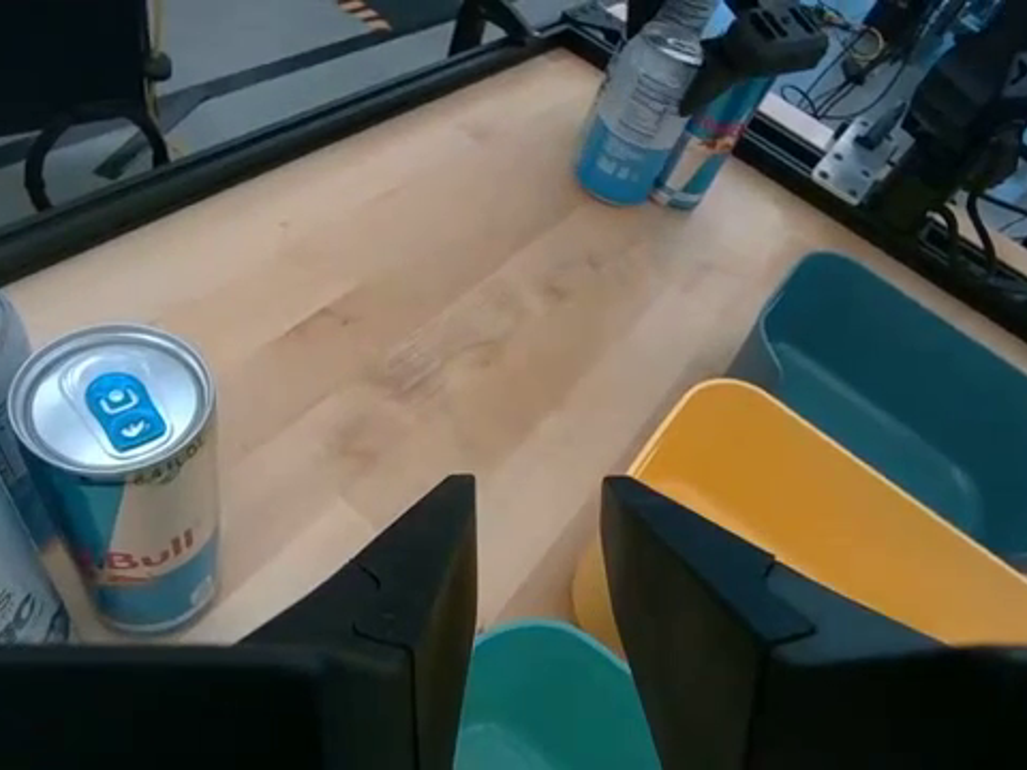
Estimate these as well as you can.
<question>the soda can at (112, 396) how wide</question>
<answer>Approximately 0.048m.</answer>
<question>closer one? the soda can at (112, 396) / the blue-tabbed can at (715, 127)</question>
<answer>Looks like the soda can.</answer>
